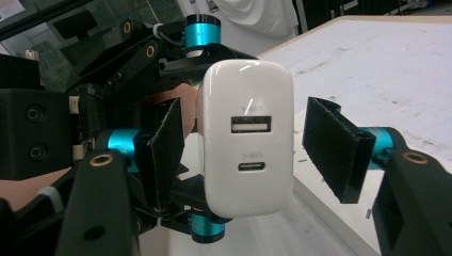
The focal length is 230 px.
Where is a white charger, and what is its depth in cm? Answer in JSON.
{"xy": [245, 96], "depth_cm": 6.0}
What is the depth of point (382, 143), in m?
0.09
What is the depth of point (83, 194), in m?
0.06
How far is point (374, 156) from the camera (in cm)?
8.6
